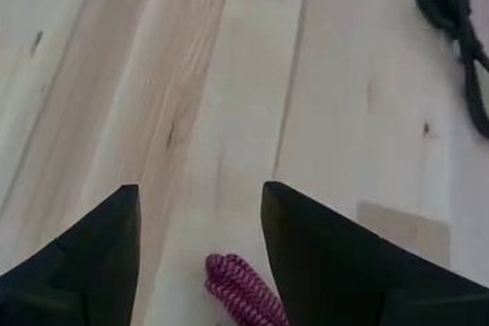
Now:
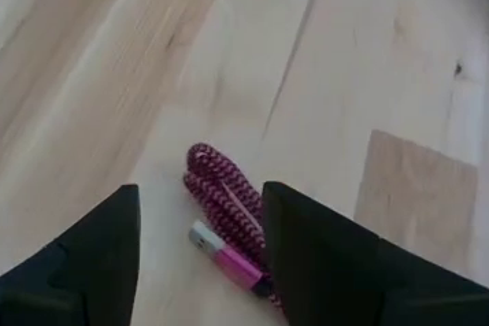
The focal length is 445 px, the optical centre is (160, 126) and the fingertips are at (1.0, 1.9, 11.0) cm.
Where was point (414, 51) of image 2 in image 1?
[387, 115]
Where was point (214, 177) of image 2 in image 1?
[234, 286]
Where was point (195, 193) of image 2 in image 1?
[217, 298]
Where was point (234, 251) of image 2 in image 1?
out of view
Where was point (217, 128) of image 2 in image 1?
[223, 225]
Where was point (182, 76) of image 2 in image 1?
[185, 175]
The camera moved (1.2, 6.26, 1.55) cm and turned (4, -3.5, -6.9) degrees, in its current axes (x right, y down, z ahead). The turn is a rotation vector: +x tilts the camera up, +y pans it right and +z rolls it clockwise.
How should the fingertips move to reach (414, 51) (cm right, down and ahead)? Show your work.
Match in image 1: (387, 115)
Lens distortion: small
With the camera's turn undone = (387, 115) rotated by (-4, 3.5, 6.9) degrees = (421, 176)
Disparity in y = 176 − 51 = 125 px
Pixels from centre = 176 − 126 = 50 px
Depth = (focal length × move down − pixels from centre × move ahead) ÷ disparity = (445 × 6.26 − 50 × 1.55) ÷ 125 = (2785.7 − 77.5) ÷ 125 = 2708.2 ÷ 125 = 21.7 cm
Right of the camera = (x − centre x) × depth ÷ focal length = (414 − 160) × 21.7 ÷ 445 = 12.4 cm
Down from the camera = (y − centre y) × depth ÷ focal length = (51 − 126) × 21.7 ÷ 445 = -3.7 cm
From the fingertips = (right, down, depth) − fingertips = (12.4, -3.7, 21.7) − (1.0, 1.9, 11.0) = (11.4, -5.6, 10.7) cm
Between the fingers? no
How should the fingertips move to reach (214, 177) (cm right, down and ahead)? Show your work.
Match in image 1: (234, 286)
Lens distortion: small
With the camera's turn undone = (234, 286) rotated by (-4, 3.5, 6.9) degrees = (242, 334)
Disparity in y = 334 − 177 = 157 px
Pixels from centre = 334 − 126 = 208 px
Depth = (focal length × move down − pixels from centre × move ahead) ÷ disparity = (445 × 6.26 − 208 × 1.55) ÷ 157 = (2785.7 − 322.4) ÷ 157 = 2463.3 ÷ 157 = 15.7 cm
Right of the camera = (x − centre x) × depth ÷ focal length = (214 − 160) × 15.7 ÷ 445 = 1.9 cm
Down from the camera = (y − centre y) × depth ÷ focal length = (177 − 126) × 15.7 ÷ 445 = 1.8 cm
From the fingertips = (right, down, depth) − fingertips = (1.9, 1.8, 15.7) − (1.0, 1.9, 11.0) = (0.9, -0.1, 4.7) cm
Between the fingers? no
